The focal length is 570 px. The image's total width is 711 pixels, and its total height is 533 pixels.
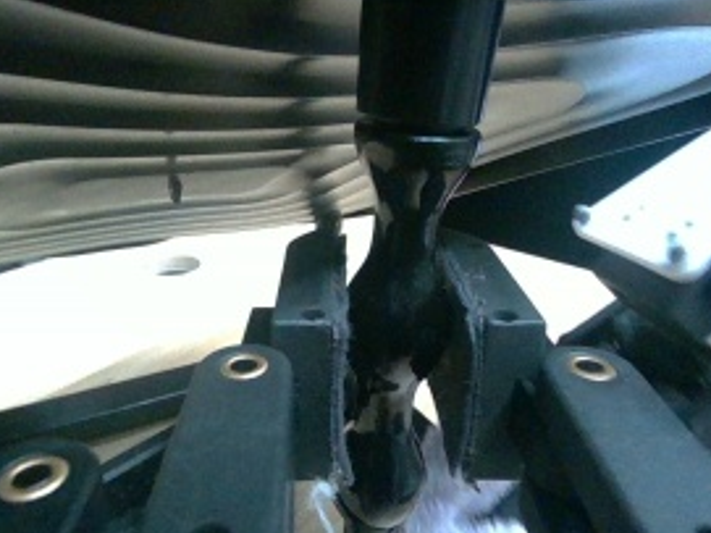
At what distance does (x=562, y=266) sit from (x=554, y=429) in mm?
536

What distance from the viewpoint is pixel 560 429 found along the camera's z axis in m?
0.066

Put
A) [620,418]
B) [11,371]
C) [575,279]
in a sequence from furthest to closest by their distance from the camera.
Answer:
[575,279] → [11,371] → [620,418]

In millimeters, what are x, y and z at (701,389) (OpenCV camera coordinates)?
(122, 43, 206)

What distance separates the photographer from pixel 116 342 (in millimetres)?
371

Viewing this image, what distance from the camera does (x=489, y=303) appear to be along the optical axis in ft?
0.264

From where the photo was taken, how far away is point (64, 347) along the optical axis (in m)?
0.362

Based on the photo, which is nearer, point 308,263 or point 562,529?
point 562,529

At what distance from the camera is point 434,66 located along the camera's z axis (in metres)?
0.070

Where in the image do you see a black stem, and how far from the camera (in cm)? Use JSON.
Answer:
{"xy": [405, 300], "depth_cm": 8.6}

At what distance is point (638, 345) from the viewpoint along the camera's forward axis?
227mm

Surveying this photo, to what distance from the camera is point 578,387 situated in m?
0.069

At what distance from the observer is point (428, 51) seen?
0.227ft

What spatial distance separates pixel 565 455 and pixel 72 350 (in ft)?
1.182

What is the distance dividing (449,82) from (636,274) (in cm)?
17.4

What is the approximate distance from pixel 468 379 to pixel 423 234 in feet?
0.071

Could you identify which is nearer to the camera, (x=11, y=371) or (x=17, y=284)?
(x=11, y=371)

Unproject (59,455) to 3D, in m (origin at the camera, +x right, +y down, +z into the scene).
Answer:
(-0.032, 0.020, 0.059)
